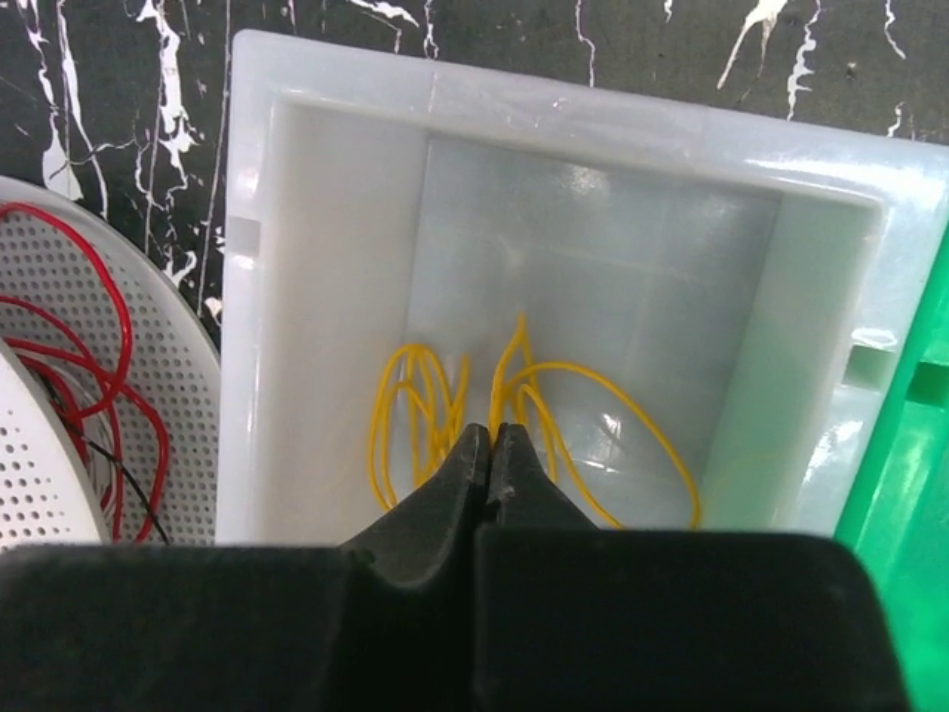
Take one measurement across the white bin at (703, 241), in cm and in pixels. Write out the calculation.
Actual size ≈ 12.0 cm
Edges: (224, 286), (909, 320)
Size in pixels = √((909 - 224)² + (320 - 286)²) = 686 px
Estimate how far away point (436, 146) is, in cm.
18.4
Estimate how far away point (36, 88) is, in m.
0.203
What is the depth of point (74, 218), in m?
0.212
